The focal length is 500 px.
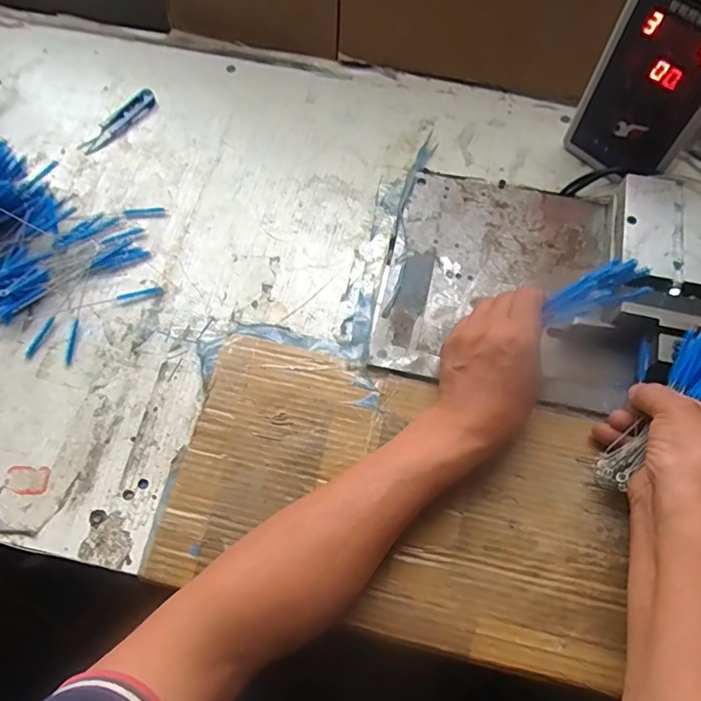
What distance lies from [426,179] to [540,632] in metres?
0.436

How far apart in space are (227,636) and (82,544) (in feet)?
0.566

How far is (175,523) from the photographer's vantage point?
1.307 ft

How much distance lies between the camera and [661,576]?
30.1 centimetres

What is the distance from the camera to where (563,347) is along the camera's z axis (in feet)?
1.506

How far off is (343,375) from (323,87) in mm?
373

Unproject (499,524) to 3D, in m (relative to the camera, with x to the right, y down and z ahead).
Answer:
(0.121, 0.141, 0.397)

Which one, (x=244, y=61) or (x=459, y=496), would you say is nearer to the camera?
(x=459, y=496)

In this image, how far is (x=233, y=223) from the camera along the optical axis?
535 millimetres

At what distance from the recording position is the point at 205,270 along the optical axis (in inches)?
20.05

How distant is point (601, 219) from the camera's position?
525mm

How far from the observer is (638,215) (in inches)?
18.60

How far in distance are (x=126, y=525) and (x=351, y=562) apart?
19.6 cm

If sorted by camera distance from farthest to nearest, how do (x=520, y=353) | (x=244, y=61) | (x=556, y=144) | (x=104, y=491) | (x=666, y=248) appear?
(x=244, y=61) → (x=556, y=144) → (x=666, y=248) → (x=104, y=491) → (x=520, y=353)

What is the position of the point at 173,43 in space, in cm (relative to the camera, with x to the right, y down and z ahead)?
(-22.0, -37.7, 65.9)

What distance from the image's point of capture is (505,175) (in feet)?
1.846

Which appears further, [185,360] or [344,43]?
[344,43]

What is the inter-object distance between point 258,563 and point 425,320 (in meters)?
0.259

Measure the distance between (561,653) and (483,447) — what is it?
0.542ft

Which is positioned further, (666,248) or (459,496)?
(666,248)

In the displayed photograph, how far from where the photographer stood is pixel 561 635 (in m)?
0.364

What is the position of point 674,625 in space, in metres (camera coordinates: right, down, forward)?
(0.190, 0.161, 0.281)

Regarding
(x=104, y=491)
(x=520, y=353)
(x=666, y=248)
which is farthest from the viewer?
(x=666, y=248)
